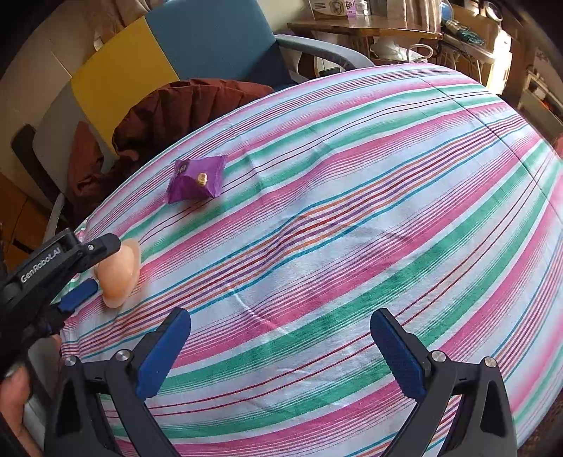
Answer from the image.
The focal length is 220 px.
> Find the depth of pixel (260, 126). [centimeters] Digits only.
23.9
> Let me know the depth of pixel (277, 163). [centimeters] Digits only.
20.3
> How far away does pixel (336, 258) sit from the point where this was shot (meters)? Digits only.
0.151
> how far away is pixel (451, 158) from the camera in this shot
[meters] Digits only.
0.155
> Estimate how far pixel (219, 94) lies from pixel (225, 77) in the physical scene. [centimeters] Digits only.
38.8
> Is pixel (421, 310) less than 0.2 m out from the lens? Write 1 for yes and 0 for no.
1
